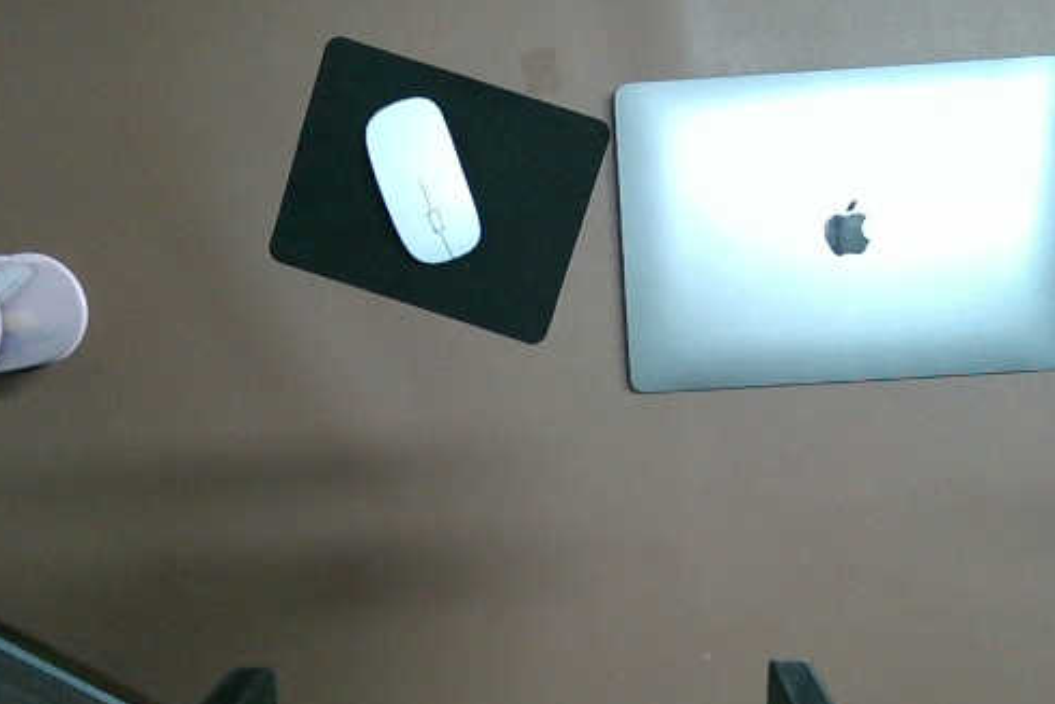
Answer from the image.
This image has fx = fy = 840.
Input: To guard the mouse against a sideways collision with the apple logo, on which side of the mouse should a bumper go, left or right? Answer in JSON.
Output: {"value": "right"}
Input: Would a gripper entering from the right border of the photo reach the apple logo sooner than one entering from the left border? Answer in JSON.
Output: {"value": "yes"}
